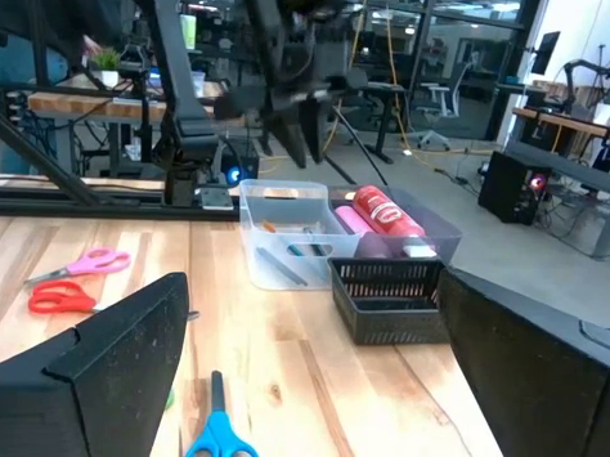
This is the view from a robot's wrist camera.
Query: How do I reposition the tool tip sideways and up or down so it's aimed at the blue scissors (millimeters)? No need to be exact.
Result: left 65, down 207
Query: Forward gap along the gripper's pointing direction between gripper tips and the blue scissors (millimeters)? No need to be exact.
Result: 141
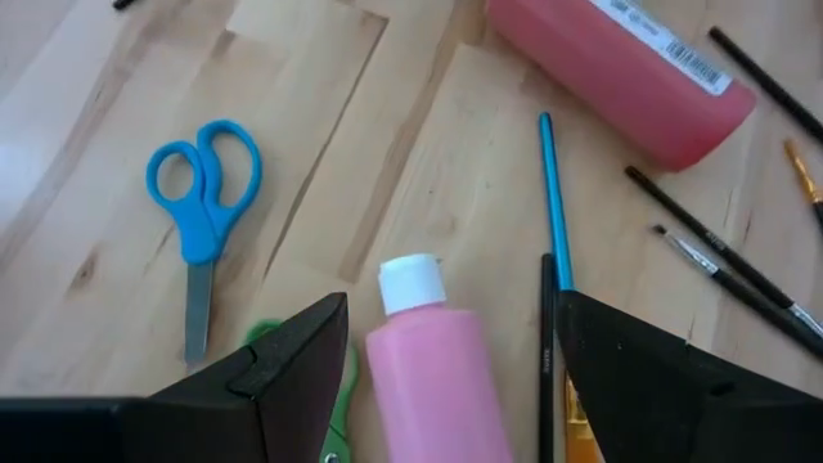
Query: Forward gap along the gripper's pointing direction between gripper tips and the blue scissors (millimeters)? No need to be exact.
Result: 100
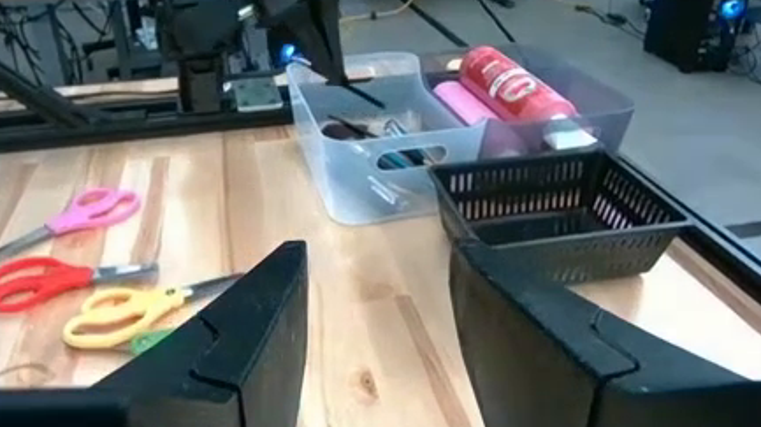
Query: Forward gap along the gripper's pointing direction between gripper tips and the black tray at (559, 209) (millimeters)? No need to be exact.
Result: 351
